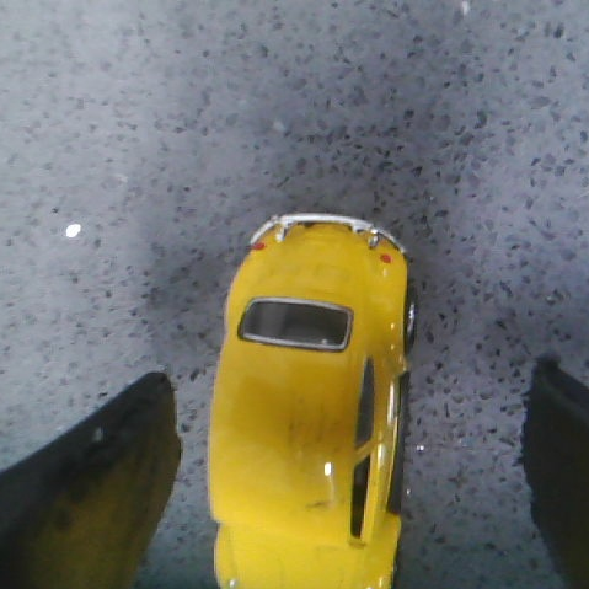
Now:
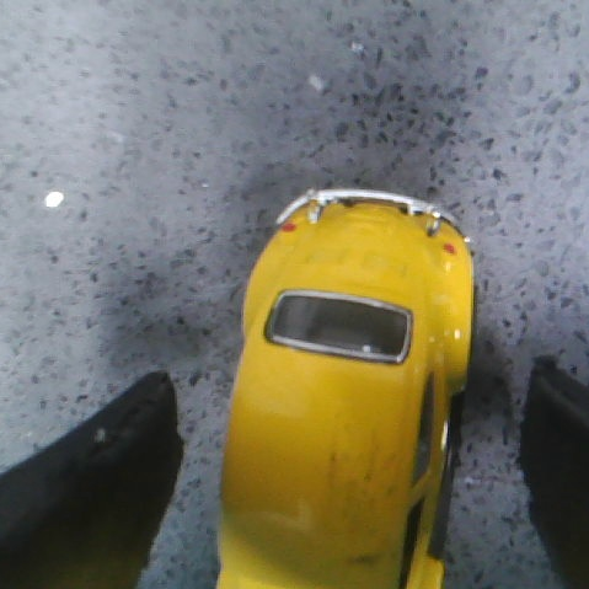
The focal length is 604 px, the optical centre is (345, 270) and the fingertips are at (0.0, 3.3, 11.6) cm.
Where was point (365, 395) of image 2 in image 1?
[315, 377]
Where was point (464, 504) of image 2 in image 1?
[417, 468]
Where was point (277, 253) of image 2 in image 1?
[250, 268]
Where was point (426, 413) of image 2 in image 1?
[366, 389]
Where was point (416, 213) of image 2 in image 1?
[358, 231]
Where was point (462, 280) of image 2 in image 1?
[397, 283]
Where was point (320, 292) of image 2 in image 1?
[281, 298]
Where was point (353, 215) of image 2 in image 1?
[310, 234]
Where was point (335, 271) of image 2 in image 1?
[293, 280]
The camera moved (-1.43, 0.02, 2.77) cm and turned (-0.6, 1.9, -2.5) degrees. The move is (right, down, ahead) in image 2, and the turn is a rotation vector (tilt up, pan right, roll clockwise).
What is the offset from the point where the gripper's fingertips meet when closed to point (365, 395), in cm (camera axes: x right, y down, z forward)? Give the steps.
In image 1: (315, 377)
Lens distortion: small
Without the rotation = (315, 377) rotated by (0.6, -1.9, 2.5) degrees = (290, 369)
Disparity in x = 290 - 365 = -75 px
Pixels from centre = 290 - 345 = -55 px
Depth = (focal length * move right - pixels from centre * move ahead) / disparity = (604 * (-1.43) - (-55) * 2.77) / (-75) = (-863.72 - (-152.35)) / (-75) = -711.37 / (-75) = 9.5 cm
Right of the camera = (x - centre x) * depth / focal length = (365 - 345) * 9.5 / 604 = 0.3 cm
Down from the camera = (y - centre y) * depth / focal length = (395 - 270) * 9.5 / 604 = 2.0 cm
Offset = (right, down, depth) - fingertips = (0.3, 2.0, 9.5) - (0.0, 3.3, 11.6) = (0.3, -1.3, -2.1) cm
If I closed now, would that point be between the fingertips? no
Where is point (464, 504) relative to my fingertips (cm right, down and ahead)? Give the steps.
In image 1: (417, 468)
Lens distortion: small
Without the rotation = (417, 468) rotated by (0.6, -1.9, 2.5) degrees = (388, 463)
Disparity in x = 388 - 464 = -76 px
Pixels from centre = 388 - 345 = 43 px
Depth = (focal length * move right - pixels from centre * move ahead) / disparity = (604 * (-1.43) - 43 * 2.77) / (-76) = (-863.72 - 119.11) / (-76) = -982.83 / (-76) = 12.9 cm
Right of the camera = (x - centre x) * depth / focal length = (464 - 345) * 12.9 / 604 = 2.5 cm
Down from the camera = (y - centre y) * depth / focal length = (504 - 270) * 12.9 / 604 = 5.0 cm
Offset = (right, down, depth) - fingertips = (2.5, 5.0, 12.9) - (0.0, 3.3, 11.6) = (2.5, 1.7, 1.3) cm
If I closed now, would that point be between the fingertips? no
